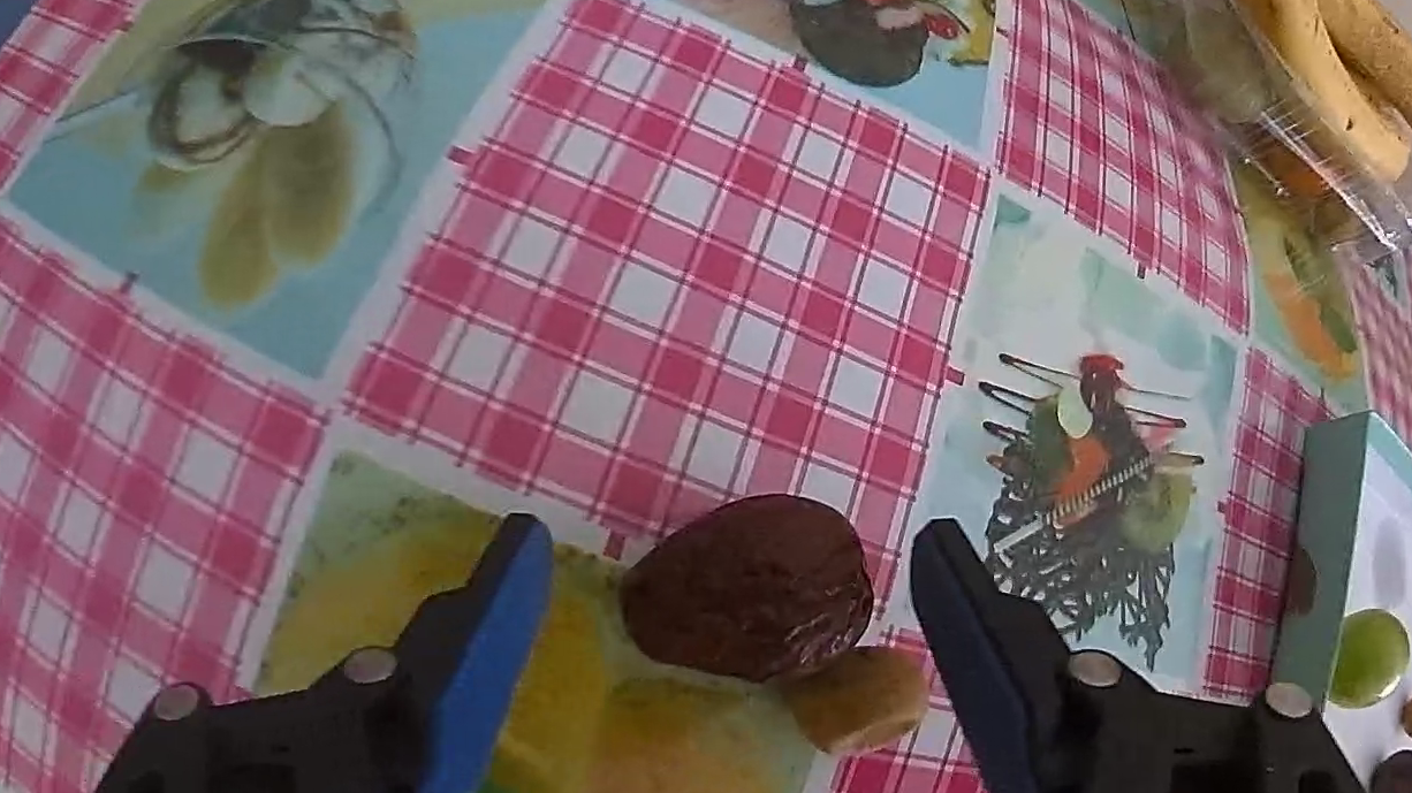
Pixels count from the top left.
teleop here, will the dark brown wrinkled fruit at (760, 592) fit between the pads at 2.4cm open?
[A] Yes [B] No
[B]
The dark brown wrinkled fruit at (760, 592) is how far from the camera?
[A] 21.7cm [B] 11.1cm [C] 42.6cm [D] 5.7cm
[B]
